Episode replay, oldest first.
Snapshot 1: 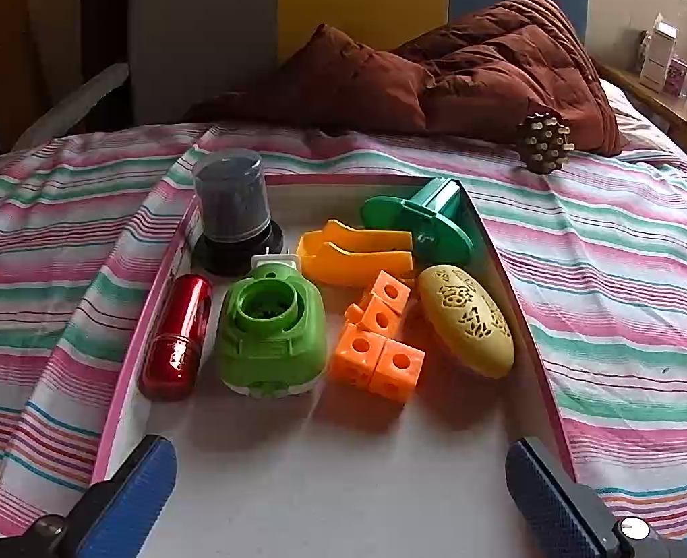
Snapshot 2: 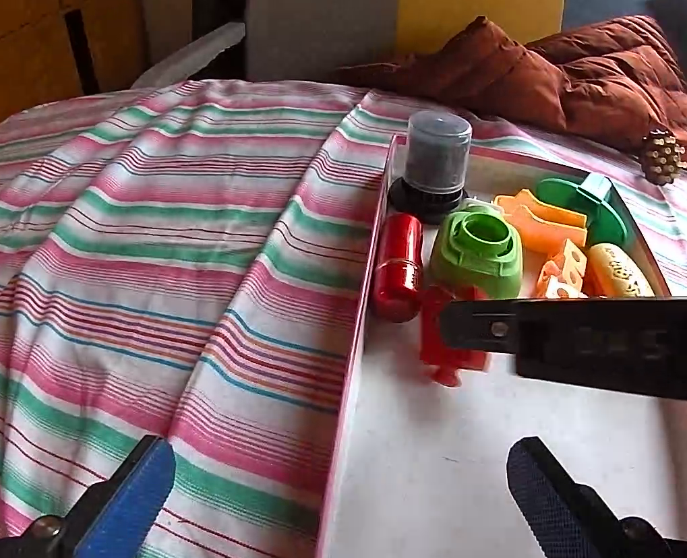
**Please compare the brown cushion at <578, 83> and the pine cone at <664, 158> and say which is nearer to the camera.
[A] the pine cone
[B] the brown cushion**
A

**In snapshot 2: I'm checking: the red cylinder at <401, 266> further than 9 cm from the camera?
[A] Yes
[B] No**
A

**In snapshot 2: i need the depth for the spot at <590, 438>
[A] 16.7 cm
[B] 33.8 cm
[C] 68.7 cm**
A

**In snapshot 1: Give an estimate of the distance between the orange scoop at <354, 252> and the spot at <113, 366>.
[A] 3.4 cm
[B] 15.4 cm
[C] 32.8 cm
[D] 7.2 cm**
B

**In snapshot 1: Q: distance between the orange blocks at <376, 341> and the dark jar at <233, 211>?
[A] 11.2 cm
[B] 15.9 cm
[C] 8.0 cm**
A

